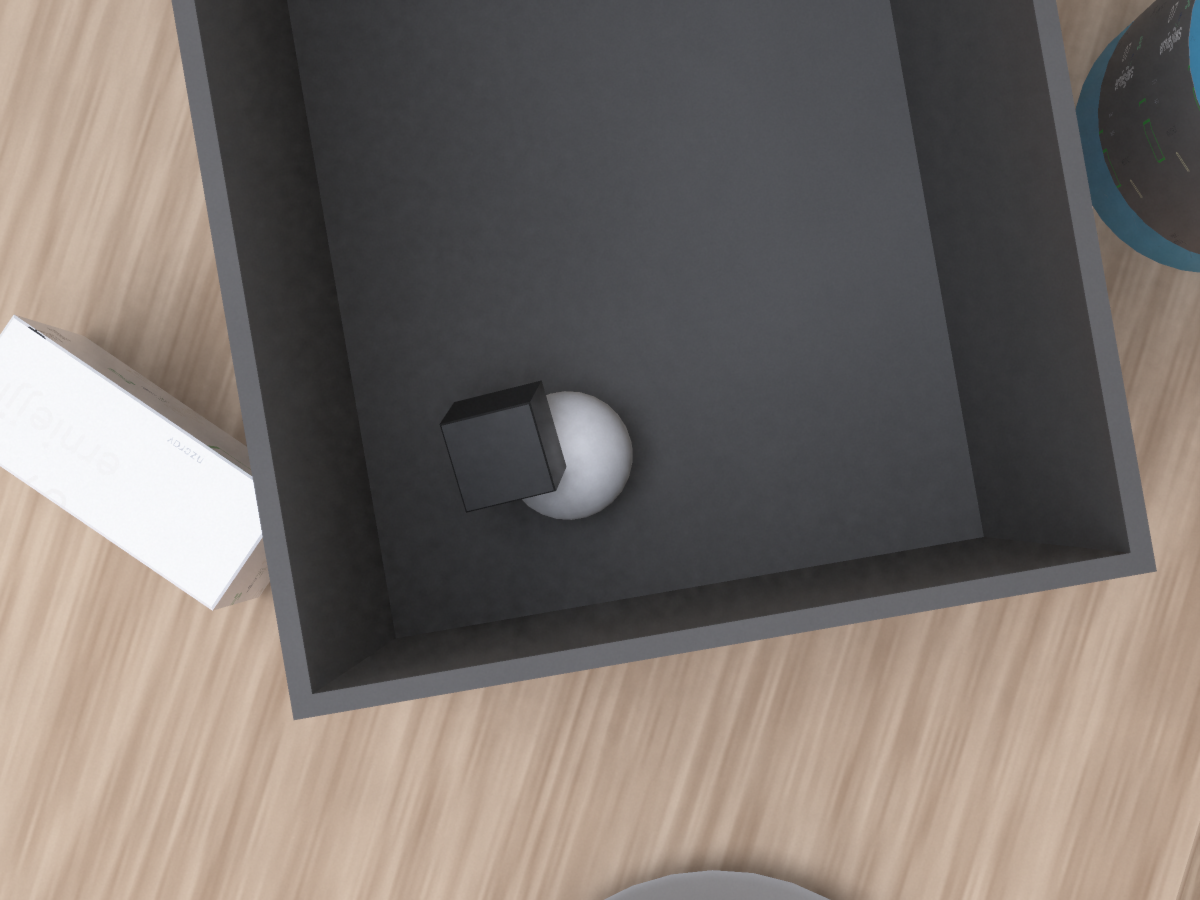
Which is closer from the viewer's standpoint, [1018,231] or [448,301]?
[1018,231]

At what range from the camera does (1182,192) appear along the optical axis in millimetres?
678

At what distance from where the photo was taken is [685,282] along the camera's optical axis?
2.533 feet

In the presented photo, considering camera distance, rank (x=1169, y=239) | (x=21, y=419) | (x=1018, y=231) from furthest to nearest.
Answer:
(x=1169, y=239) > (x=21, y=419) > (x=1018, y=231)

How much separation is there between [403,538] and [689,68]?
0.576 ft

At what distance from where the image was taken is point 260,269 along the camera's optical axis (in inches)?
23.30

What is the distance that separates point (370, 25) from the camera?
2.539 ft

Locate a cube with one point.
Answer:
(503, 446)

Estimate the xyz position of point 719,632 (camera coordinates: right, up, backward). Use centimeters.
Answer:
(2.7, -4.2, -55.3)

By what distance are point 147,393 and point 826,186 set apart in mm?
223

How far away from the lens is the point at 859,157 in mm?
772

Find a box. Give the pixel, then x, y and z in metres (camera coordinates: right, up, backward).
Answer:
[130,462], at (-0.132, -0.004, -0.682)

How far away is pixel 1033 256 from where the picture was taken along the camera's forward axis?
0.61 metres

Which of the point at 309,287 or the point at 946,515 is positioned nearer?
the point at 309,287

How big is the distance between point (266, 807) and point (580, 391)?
16.6cm

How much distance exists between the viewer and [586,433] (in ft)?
2.41

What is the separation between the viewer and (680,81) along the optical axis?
77.3cm

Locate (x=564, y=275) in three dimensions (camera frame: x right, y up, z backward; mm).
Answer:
(-11, 56, -772)

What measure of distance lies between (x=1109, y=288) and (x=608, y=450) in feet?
0.57
